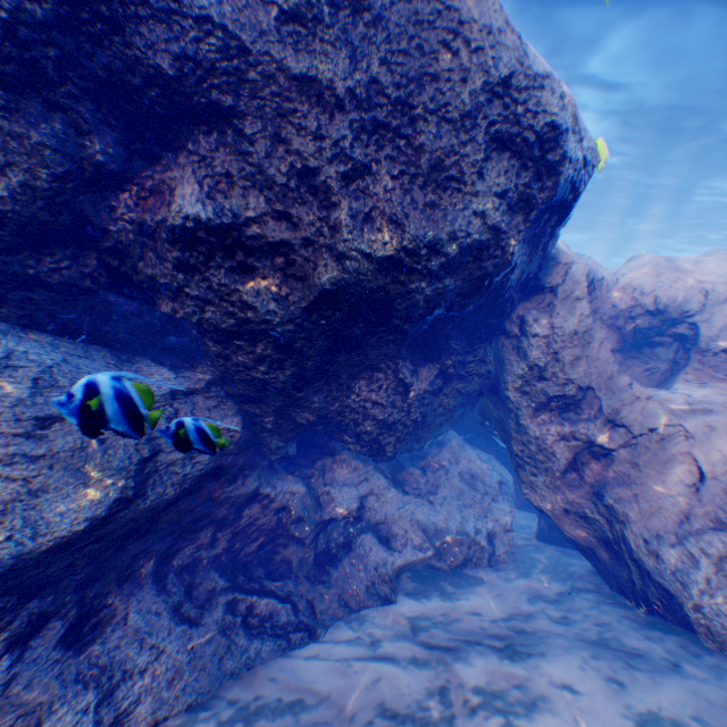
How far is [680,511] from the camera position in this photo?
4371mm

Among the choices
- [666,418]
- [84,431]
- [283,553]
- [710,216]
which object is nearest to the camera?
[84,431]

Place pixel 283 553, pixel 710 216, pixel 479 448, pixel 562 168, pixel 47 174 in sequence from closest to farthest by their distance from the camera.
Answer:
pixel 47 174 < pixel 562 168 < pixel 283 553 < pixel 479 448 < pixel 710 216

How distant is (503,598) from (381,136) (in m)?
5.84

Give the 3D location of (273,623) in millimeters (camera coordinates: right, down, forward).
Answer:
(-1096, 3149, 4410)

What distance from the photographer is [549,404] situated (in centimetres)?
543

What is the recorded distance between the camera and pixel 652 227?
2380 cm

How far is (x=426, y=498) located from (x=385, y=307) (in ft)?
14.1

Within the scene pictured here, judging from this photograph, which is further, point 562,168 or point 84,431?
point 562,168

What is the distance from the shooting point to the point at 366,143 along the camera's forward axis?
3244 millimetres

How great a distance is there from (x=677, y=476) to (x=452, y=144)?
15.7 feet

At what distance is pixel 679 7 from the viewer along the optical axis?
8.71m

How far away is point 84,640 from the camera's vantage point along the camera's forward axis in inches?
130

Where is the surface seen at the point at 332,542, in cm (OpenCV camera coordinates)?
(-51, 291, 592)

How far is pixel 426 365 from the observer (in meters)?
5.43

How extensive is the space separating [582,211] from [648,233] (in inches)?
223

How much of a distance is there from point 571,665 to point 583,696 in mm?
409

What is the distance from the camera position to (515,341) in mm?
5477

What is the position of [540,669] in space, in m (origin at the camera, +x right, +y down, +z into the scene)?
(1.70, 2.94, 3.50)

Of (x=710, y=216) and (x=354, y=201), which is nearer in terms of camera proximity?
(x=354, y=201)

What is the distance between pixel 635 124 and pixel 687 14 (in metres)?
5.17

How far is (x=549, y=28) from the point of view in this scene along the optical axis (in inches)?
398
